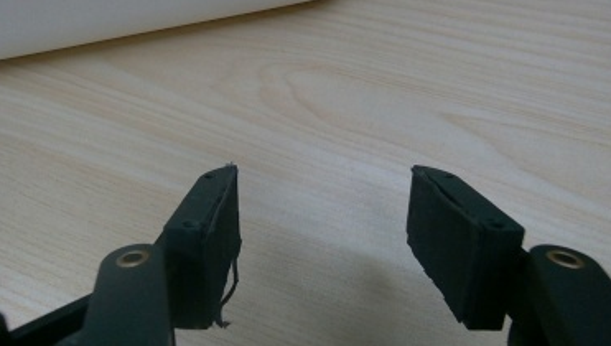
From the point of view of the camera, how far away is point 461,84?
161mm

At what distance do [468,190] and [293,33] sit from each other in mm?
124

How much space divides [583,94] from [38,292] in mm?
226

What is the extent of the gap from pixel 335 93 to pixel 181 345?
0.11 m

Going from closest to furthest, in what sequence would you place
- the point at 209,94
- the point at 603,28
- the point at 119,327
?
1. the point at 119,327
2. the point at 209,94
3. the point at 603,28

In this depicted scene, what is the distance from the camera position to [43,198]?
5.11 inches

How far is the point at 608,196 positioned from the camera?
0.446ft

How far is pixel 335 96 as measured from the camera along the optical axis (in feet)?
0.51

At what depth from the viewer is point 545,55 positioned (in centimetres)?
17.1

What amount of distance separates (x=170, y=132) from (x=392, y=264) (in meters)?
0.10

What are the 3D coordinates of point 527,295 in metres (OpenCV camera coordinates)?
(0.040, 0.022, 0.065)

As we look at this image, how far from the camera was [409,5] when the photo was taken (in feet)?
0.61

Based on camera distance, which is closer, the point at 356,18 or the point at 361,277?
the point at 361,277

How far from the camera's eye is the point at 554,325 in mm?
54

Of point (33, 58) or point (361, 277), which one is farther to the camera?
point (33, 58)

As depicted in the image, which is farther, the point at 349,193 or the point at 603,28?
the point at 603,28

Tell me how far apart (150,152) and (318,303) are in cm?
8.7

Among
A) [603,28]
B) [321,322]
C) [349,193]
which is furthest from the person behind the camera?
[603,28]

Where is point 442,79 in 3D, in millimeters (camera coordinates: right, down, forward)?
(61, -42, 162)

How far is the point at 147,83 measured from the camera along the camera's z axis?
15.8 cm

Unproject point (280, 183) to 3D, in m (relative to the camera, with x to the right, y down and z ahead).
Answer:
(-0.009, 0.004, 0.135)

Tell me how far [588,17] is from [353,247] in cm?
17.5

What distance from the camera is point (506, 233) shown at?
68 mm
